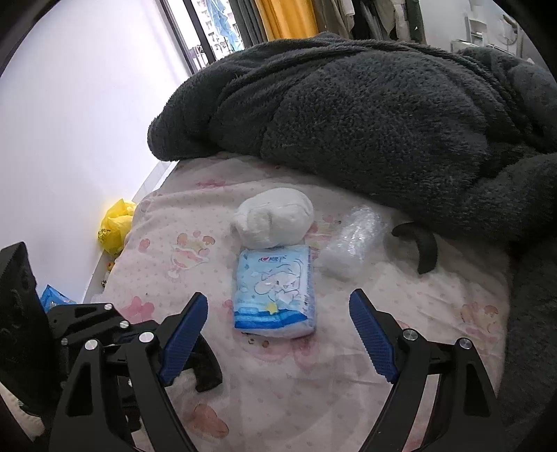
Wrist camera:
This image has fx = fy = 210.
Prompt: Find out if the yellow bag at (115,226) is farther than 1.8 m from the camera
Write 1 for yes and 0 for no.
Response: 0

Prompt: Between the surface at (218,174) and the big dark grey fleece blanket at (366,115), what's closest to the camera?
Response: big dark grey fleece blanket at (366,115)

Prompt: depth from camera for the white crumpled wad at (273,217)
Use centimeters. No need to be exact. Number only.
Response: 17

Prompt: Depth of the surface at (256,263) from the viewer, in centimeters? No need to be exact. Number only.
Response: 17

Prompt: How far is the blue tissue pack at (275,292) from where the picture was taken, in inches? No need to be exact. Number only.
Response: 6

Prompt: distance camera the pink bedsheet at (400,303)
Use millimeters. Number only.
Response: 133

